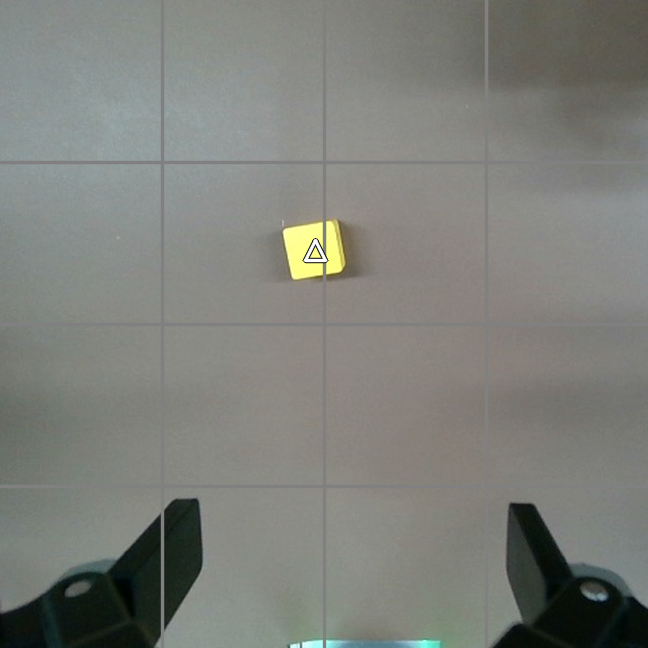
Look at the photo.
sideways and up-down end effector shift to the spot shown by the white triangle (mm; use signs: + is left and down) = (59, -92)
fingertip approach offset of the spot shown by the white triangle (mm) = 339
